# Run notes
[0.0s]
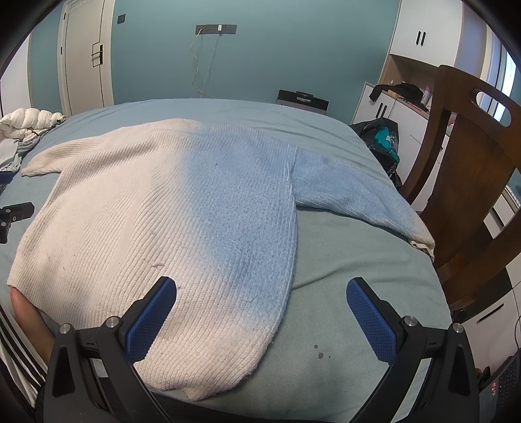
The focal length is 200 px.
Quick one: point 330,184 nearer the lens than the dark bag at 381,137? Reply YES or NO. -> YES.
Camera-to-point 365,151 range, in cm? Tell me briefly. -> 61.5 centimetres or so.
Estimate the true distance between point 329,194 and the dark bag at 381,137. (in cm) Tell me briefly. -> Close to 88.3 centimetres.
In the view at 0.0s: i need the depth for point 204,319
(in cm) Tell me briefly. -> Roughly 20.4 centimetres from the viewpoint.
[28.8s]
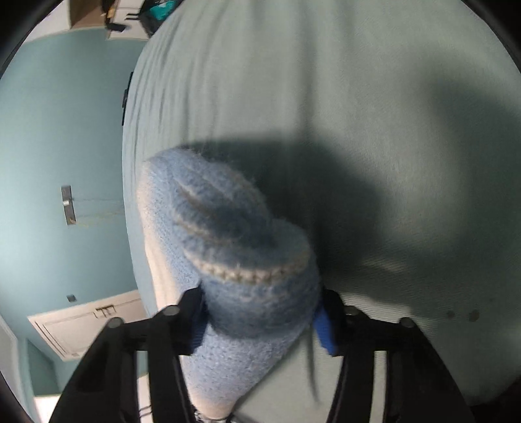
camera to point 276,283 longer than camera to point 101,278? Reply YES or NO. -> NO.
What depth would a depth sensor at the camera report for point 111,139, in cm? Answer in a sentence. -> I'd estimate 116.5 centimetres.
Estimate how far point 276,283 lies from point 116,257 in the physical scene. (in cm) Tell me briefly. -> Estimated: 218.4 centimetres.
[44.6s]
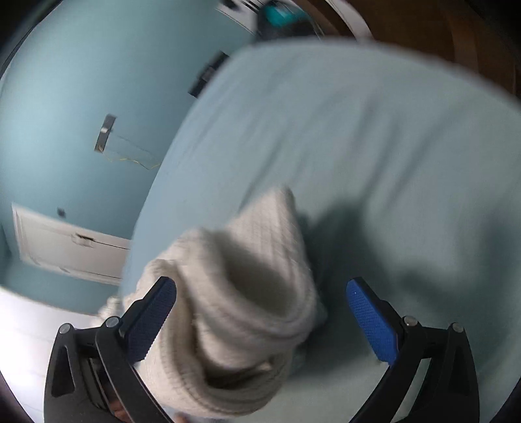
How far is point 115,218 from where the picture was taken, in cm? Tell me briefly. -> Somewhere near 172.0 centimetres.
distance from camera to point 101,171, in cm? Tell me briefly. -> About 135.1 centimetres.
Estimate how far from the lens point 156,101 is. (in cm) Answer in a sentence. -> The depth is 121.8 centimetres.
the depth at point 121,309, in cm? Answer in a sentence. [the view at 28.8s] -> I'd estimate 175.3 centimetres.
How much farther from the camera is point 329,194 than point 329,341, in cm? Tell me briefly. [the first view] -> Close to 16.7 centimetres.
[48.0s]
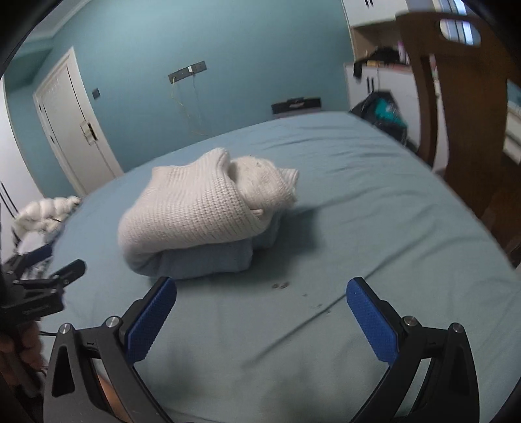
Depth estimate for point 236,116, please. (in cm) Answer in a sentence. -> The depth is 159.7 centimetres.
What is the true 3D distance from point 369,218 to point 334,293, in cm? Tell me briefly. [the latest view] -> Approximately 17.5 centimetres.
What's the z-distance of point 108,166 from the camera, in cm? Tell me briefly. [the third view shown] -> 135.5 centimetres or so.
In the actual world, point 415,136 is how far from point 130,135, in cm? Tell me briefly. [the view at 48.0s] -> ~237.4 centimetres
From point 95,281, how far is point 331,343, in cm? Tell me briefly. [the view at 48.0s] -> Just about 52.8 centimetres.
